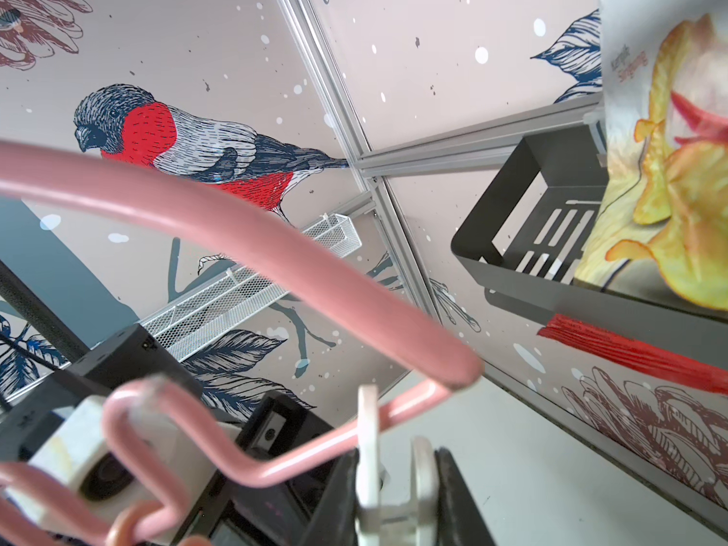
The surface at 159,274 and the surface at 335,39 are 46 centimetres apart.
Between the surface at 595,400 and the surface at 100,265, the one lying at greater depth is the surface at 100,265.
Between the surface at 637,94 and the surface at 159,274, the greater distance from the camera belongs to the surface at 159,274.
